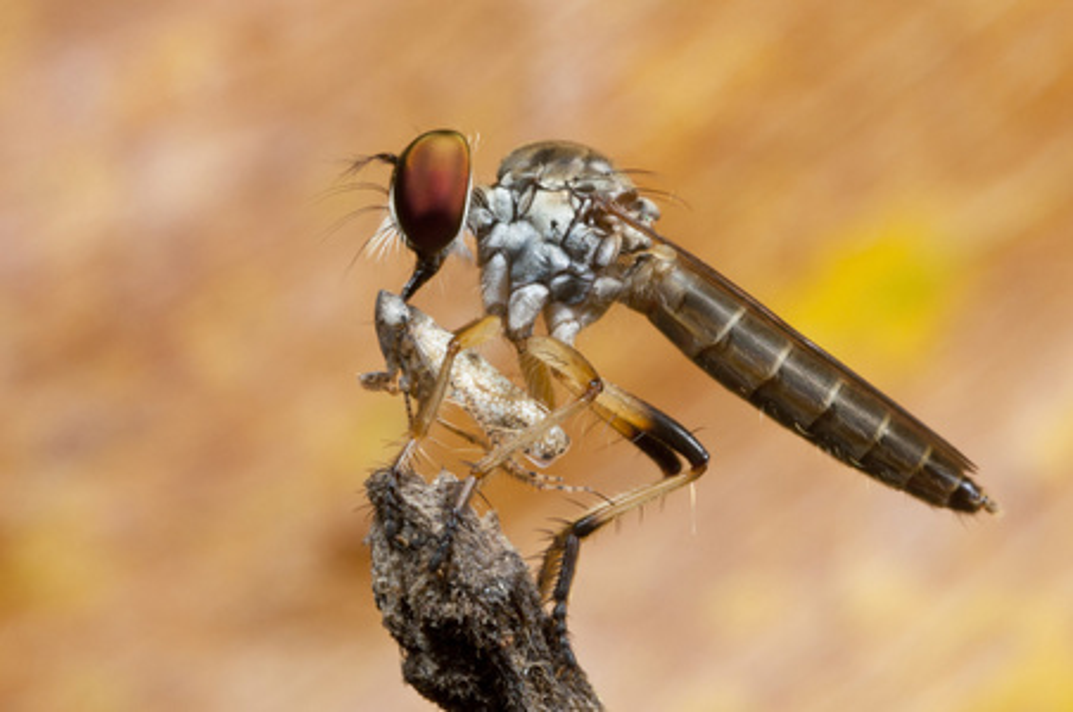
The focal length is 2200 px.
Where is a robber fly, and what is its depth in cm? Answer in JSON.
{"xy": [620, 259], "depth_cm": 4.6}
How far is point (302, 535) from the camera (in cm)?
4.7
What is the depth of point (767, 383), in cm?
4.5
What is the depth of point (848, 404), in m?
0.044
